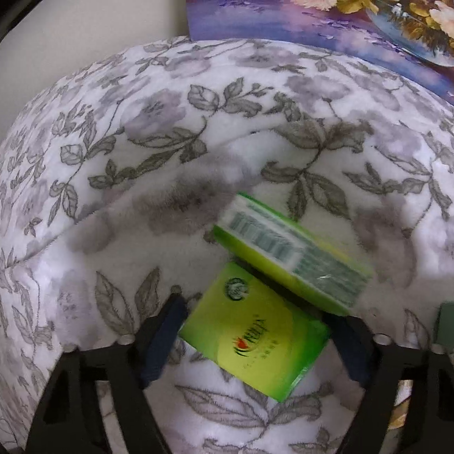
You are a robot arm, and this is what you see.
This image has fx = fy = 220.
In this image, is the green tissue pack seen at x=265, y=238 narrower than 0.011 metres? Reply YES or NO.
NO
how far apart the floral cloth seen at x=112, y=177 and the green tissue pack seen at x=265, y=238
0.140 metres
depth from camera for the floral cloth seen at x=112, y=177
0.139 metres
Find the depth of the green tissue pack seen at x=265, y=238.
0.080 metres
